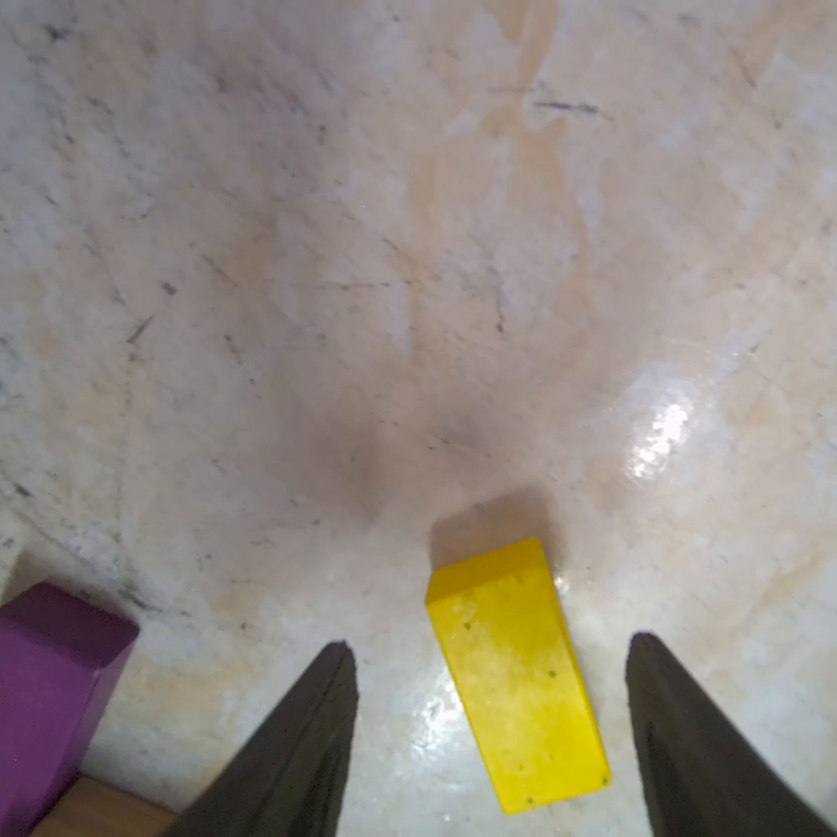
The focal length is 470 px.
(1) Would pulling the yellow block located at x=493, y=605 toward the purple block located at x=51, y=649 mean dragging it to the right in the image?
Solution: no
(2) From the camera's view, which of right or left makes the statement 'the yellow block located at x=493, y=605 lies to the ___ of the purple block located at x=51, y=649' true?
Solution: right
